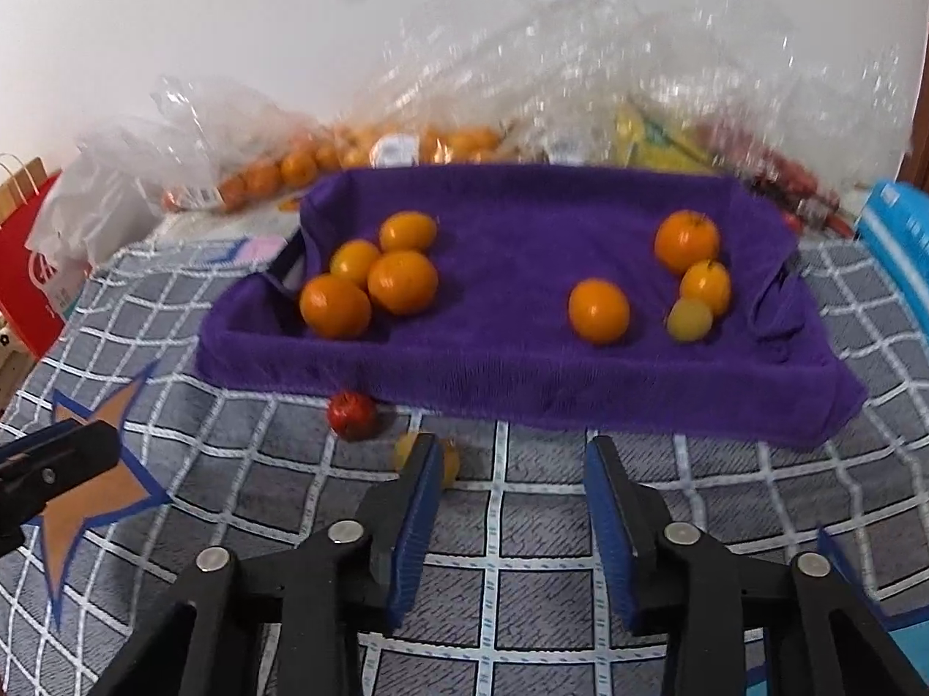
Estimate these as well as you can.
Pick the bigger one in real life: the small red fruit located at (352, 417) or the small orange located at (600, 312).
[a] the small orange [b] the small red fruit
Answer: a
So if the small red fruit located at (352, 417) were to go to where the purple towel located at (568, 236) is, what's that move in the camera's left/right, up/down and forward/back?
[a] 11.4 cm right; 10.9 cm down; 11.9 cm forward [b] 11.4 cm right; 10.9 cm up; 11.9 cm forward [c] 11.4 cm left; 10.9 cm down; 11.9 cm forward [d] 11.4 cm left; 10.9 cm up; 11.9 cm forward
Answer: b
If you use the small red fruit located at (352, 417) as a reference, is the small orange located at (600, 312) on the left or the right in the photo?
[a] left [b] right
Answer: b
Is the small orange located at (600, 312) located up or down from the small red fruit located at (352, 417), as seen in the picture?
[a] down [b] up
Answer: b
